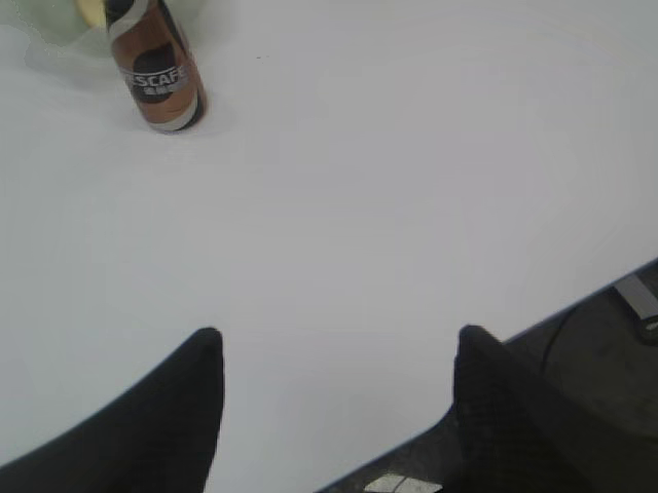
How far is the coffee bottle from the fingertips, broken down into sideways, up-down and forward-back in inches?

5.2 left / 2.3 up / 11.1 forward

